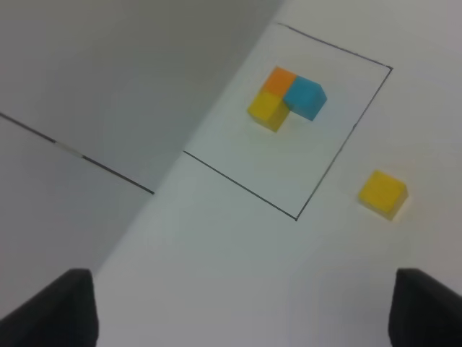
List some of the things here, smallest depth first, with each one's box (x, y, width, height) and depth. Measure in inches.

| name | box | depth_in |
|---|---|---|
| yellow cube | [359, 171, 49, 49] | 20.4 |
| blue cube | [284, 76, 43, 45] | 23.6 |
| yellow cube | [248, 91, 41, 41] | 24.4 |
| orange cube | [262, 67, 35, 31] | 24.6 |

